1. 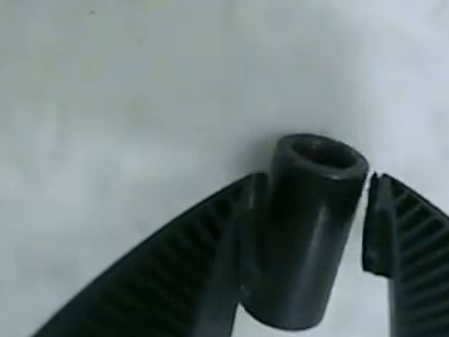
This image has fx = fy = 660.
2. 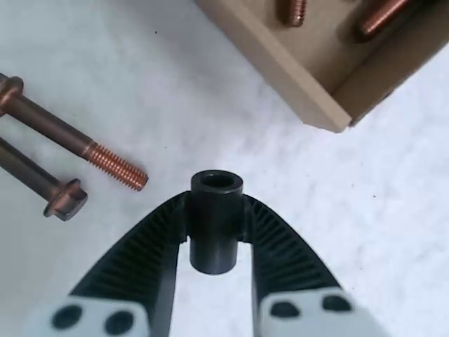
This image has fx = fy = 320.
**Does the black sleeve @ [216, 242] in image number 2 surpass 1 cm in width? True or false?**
True.

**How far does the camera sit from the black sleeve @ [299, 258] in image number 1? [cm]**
12.1 cm.

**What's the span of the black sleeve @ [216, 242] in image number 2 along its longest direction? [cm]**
4.0 cm.

